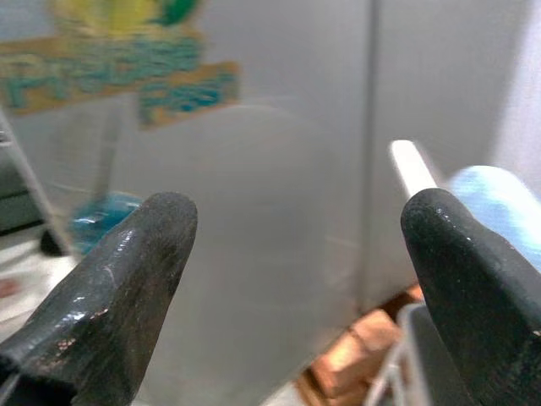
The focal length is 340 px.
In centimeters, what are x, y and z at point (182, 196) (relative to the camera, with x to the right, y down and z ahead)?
(-2.4, -0.1, 9.6)

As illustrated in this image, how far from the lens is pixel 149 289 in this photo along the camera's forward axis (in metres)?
0.071

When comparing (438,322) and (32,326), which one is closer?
(32,326)

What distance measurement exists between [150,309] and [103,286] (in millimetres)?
13

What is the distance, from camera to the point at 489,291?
0.064m

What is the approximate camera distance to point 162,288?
0.250ft

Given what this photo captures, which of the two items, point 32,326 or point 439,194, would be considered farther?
point 439,194

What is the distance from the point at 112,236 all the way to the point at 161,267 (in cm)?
1.3

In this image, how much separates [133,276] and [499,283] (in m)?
0.069

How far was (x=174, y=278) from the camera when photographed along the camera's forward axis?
0.083m

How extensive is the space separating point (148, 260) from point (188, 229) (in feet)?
0.054

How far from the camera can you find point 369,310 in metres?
0.761

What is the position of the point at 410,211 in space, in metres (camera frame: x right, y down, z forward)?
(0.039, 0.003, 0.095)

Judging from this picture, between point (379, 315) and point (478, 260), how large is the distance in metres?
0.847

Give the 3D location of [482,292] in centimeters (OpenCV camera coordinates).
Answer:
(4.2, 1.8, 6.6)

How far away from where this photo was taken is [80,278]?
61mm

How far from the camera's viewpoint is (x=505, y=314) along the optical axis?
6.1 cm

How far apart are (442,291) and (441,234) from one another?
0.013 m

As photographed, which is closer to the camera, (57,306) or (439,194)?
(57,306)

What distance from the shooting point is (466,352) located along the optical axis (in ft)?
0.236

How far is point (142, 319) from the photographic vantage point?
0.066 meters
